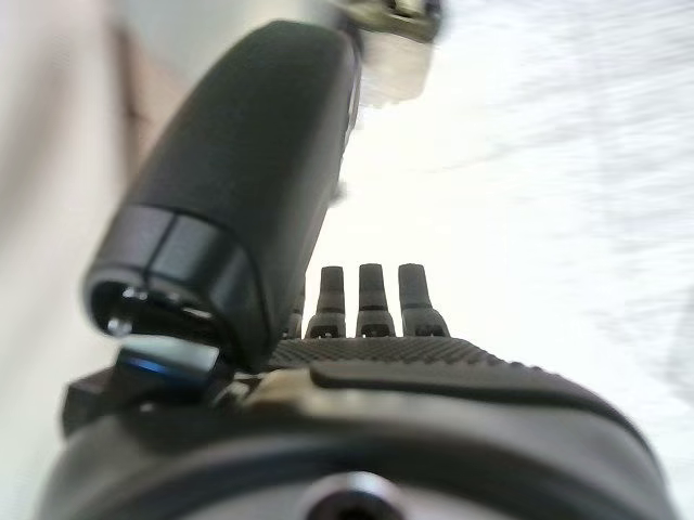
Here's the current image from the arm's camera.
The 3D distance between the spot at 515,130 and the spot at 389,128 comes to 8in.
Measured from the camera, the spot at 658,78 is 20in away.
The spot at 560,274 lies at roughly 21in from the camera.
